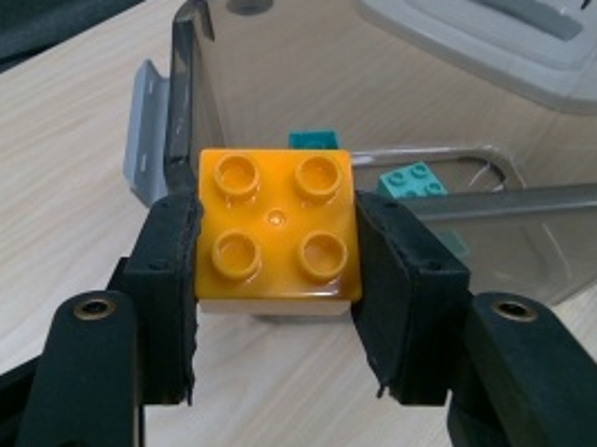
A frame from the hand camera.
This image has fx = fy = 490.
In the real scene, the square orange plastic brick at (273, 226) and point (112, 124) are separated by 0.320 m, point to point.
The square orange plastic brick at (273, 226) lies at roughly 0.101 m from the camera.
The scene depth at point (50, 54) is 0.429 m.
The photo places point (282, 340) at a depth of 0.277 m.
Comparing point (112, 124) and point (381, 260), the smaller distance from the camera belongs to point (381, 260).
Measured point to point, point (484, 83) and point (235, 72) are 0.161 m apart.
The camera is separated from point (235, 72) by 0.286 m.
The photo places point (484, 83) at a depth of 0.327 m.
